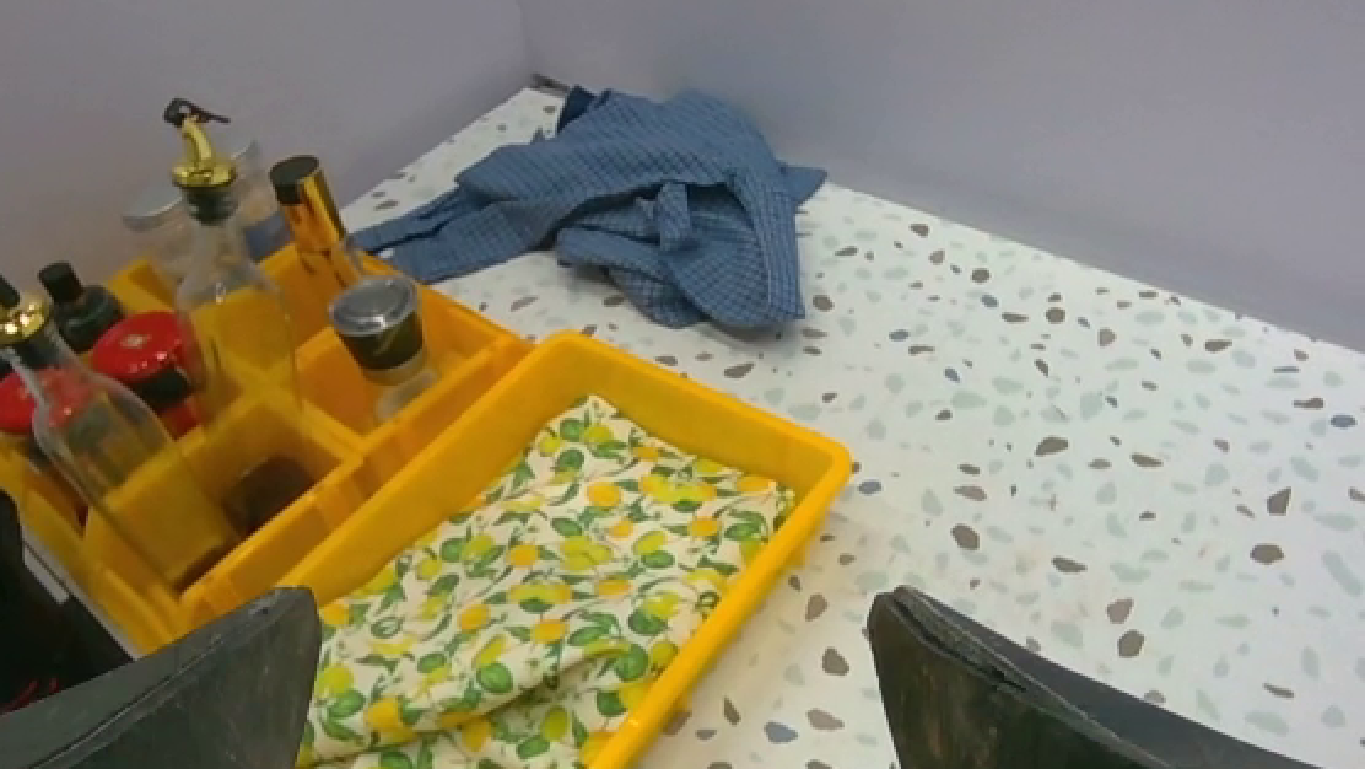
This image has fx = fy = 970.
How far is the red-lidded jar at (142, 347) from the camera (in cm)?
67.8
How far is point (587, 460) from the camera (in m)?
0.682
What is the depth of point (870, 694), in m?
0.558
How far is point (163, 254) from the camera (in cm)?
76.5
